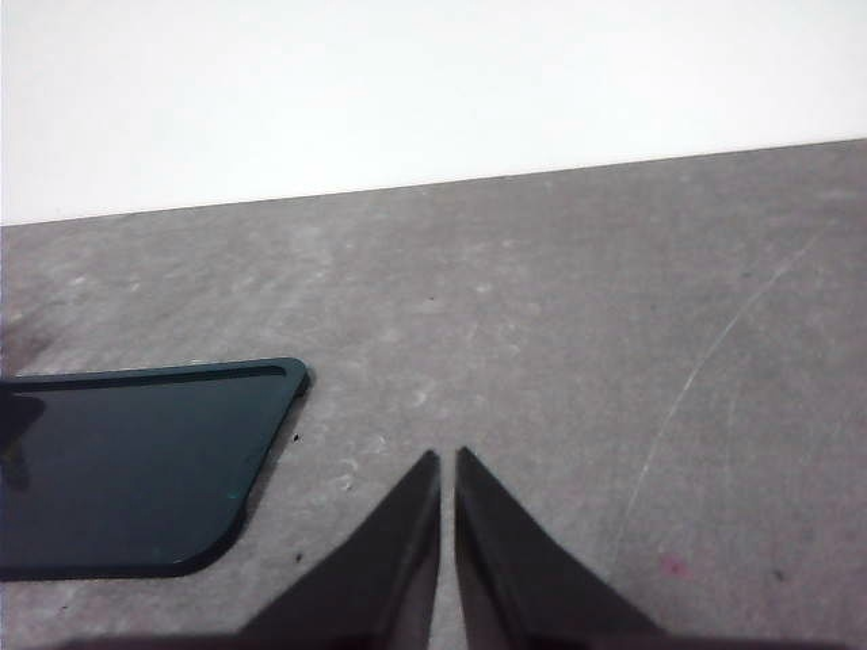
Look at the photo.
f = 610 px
Input: how far left or right do the fingers have to go to be in line with the black tray at (x=134, y=467)
(in m)
Output: left: 0.169
Input: How far must the end effector move forward until its tips are level with the black tray at (x=134, y=467) (m)? Just the number.
Output: 0.180
